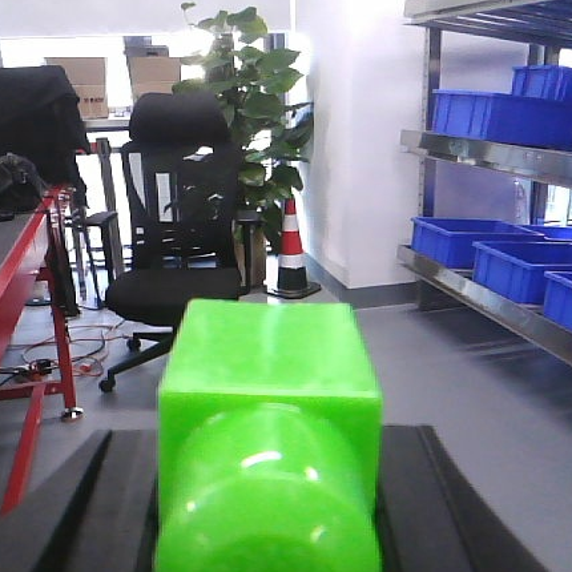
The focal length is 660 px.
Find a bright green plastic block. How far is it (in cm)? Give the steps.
Pixel: (272, 399)
Opposite edges: (159, 465), (376, 467)
Apparent size = √((376 - 159)² + (467 - 465)²) = 217 px
Physical size ≈ 2.9 cm
Depth = focal length × physical size / apparent size = 660 × 2.9 / 217 = 8.8 cm
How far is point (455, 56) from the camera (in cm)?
286.8
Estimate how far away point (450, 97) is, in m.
2.451
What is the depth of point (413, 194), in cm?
304.0
